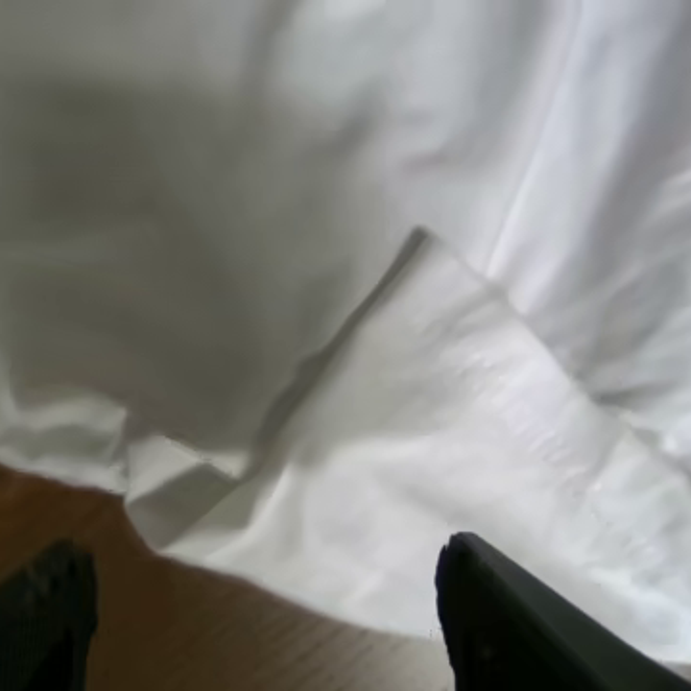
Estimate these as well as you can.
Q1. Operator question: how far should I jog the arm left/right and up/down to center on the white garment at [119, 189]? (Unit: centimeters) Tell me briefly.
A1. Move 4.2 cm left and 3.4 cm up.

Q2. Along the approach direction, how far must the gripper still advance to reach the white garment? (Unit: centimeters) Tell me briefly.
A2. Approximately 11.1 cm.

